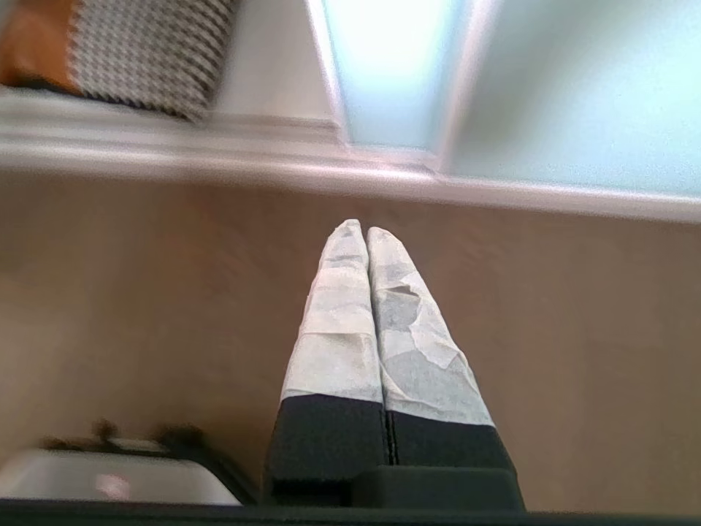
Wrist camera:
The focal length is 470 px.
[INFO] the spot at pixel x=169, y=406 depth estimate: 838 millimeters
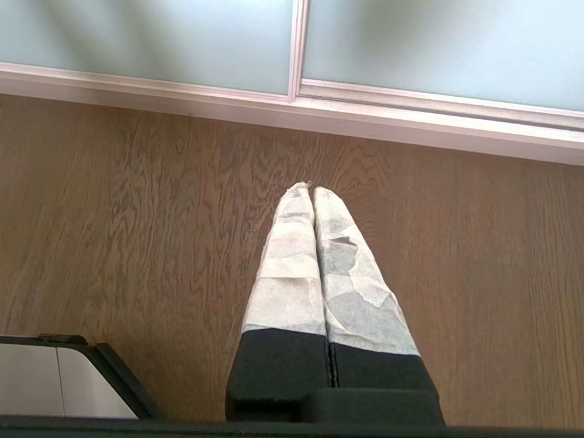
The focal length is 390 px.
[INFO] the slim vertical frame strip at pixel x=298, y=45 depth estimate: 587 millimeters
